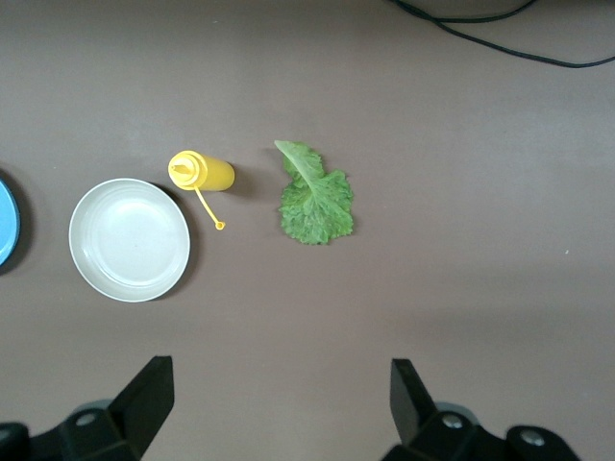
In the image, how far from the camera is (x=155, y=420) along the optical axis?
13.3 centimetres

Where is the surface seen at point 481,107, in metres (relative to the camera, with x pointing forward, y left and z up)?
(0.547, -0.254, 0.185)

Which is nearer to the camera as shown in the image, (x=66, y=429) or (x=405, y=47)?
(x=66, y=429)

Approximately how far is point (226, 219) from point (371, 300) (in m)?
0.264

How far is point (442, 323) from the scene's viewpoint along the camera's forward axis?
58.6 centimetres

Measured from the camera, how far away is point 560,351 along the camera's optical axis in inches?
22.75

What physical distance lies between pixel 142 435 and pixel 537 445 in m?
0.117

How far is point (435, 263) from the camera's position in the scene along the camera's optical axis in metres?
0.577

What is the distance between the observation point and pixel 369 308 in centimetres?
59.2

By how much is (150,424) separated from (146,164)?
53.7 cm

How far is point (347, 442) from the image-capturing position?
62.0 centimetres

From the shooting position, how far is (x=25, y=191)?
2.005 ft

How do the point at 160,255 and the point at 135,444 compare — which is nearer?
the point at 135,444

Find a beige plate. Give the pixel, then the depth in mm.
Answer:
(129, 240), 602 mm

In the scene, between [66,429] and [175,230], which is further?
[175,230]

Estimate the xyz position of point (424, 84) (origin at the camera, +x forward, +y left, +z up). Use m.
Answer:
(0.549, -0.169, 0.220)

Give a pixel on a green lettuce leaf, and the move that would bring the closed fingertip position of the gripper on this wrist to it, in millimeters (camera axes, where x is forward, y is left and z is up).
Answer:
[314,197], offset (393, -18, 112)

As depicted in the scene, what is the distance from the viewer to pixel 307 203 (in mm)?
561

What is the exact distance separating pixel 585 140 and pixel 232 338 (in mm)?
622

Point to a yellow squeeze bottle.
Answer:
(201,172)
